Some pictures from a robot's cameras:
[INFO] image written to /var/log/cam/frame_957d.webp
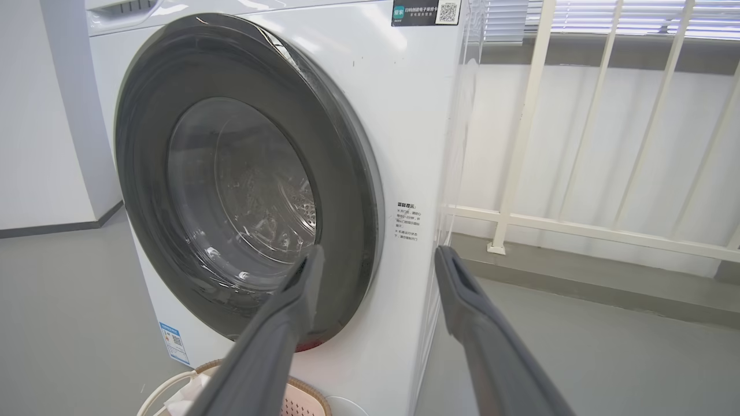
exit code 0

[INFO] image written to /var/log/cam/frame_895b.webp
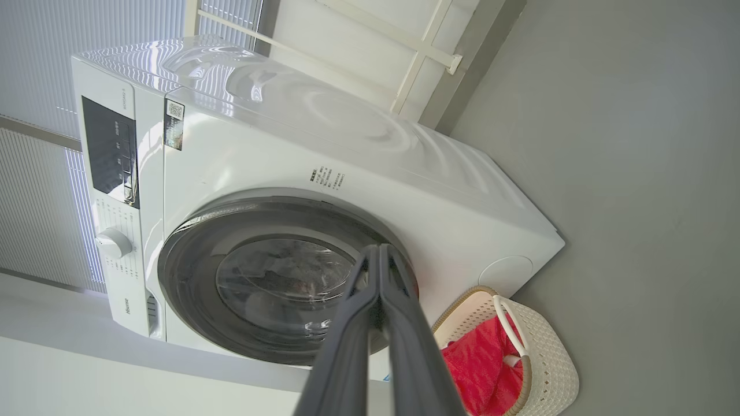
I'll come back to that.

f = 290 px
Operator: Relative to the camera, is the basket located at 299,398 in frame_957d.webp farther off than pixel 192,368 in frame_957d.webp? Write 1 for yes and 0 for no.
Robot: 0
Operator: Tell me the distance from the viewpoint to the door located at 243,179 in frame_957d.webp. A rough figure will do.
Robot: From where the picture was taken, the door located at 243,179 in frame_957d.webp is about 471 mm away.
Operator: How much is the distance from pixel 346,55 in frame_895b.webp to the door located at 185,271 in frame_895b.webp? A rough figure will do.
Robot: The real-world distance between pixel 346,55 in frame_895b.webp and the door located at 185,271 in frame_895b.webp is approximately 1069 mm.
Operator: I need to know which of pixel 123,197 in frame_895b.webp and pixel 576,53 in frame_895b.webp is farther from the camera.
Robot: Measured from the camera, the farther of pixel 123,197 in frame_895b.webp and pixel 576,53 in frame_895b.webp is pixel 576,53 in frame_895b.webp.
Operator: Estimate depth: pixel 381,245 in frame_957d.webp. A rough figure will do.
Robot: The depth at pixel 381,245 in frame_957d.webp is 358 mm.
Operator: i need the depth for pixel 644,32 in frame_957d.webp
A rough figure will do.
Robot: Pixel 644,32 in frame_957d.webp appears at a camera distance of 898 mm.
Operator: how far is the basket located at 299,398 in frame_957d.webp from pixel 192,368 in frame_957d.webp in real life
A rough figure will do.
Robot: Between pixel 192,368 in frame_957d.webp and the basket located at 299,398 in frame_957d.webp, the distance is 367 mm.
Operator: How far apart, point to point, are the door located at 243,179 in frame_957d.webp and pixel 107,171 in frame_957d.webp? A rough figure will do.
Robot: The distance from the door located at 243,179 in frame_957d.webp to pixel 107,171 in frame_957d.webp is 1679 mm.
